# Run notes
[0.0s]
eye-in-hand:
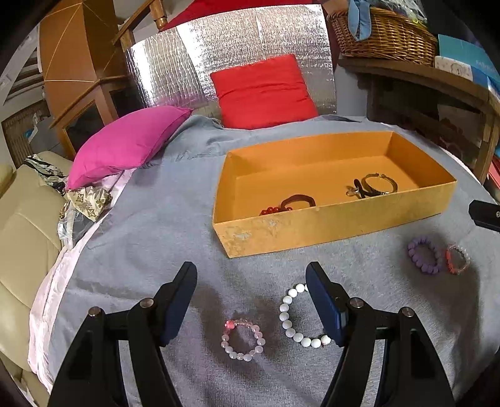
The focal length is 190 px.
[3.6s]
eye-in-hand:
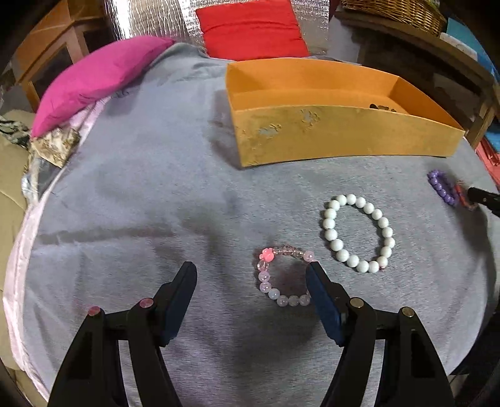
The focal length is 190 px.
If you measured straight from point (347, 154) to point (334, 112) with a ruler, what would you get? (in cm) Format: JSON {"answer_cm": 6}
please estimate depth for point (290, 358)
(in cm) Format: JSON {"answer_cm": 10}
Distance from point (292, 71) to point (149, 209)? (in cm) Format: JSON {"answer_cm": 31}
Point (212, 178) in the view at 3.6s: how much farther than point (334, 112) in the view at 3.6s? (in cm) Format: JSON {"answer_cm": 5}
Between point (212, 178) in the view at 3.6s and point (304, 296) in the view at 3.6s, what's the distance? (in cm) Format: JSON {"answer_cm": 14}
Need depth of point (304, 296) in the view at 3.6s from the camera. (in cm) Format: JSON {"answer_cm": 12}
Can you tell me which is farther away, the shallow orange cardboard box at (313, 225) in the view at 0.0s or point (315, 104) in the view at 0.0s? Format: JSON {"answer": "point (315, 104) in the view at 0.0s"}
